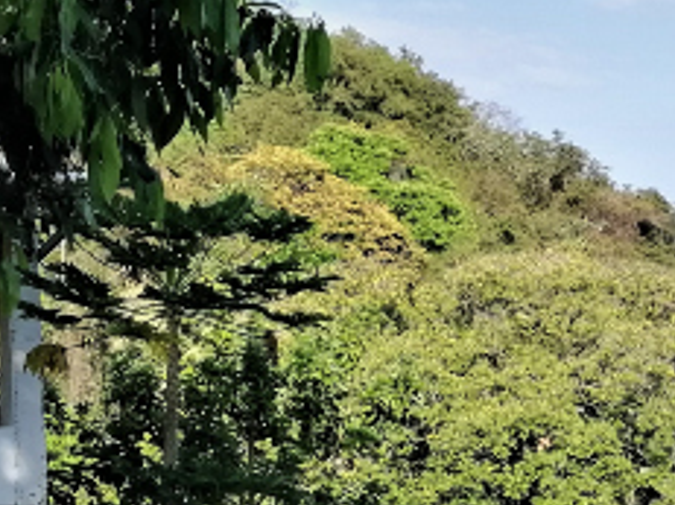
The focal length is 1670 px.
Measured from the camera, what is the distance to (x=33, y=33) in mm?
2660

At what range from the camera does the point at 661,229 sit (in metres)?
34.1

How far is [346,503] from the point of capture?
15.6 meters

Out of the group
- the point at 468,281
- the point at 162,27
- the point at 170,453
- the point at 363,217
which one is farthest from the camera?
the point at 363,217

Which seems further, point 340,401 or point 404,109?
point 404,109

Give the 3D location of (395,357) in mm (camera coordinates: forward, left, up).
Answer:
(17079, -596, -1071)

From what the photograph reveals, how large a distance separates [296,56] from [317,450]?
42.3 feet

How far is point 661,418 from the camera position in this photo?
17088 mm

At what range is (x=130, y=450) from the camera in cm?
1187

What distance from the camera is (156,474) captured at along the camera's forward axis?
1151cm

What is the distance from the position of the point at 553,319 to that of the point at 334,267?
6824mm

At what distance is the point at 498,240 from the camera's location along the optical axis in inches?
1160

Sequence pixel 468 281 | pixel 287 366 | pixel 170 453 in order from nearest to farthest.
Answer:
pixel 170 453
pixel 287 366
pixel 468 281

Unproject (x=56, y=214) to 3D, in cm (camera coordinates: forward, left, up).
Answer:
(347, 55, 7)

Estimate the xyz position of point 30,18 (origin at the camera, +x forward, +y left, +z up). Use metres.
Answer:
(2.65, 0.45, 0.35)

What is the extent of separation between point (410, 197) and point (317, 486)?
14.3 meters

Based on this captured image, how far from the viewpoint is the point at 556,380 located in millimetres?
17042

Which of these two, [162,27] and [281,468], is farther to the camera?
[281,468]

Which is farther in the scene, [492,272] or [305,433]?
[492,272]

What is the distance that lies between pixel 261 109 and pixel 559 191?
20.8 feet

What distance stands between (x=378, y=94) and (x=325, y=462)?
18390 mm

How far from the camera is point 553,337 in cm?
1769

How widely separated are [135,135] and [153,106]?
0.15 meters
